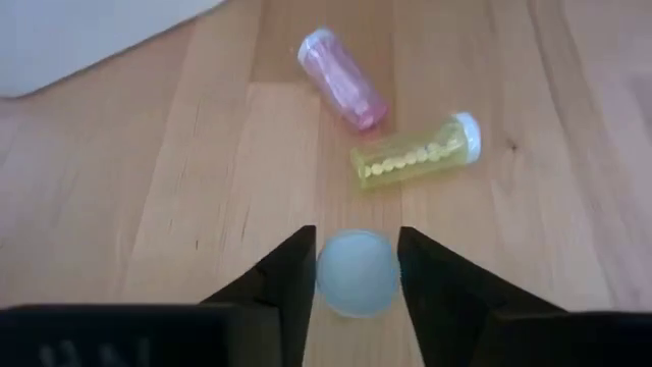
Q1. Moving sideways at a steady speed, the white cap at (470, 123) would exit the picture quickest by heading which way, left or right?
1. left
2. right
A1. 2

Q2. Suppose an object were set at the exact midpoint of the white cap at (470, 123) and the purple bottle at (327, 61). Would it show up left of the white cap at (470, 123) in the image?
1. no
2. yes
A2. 2

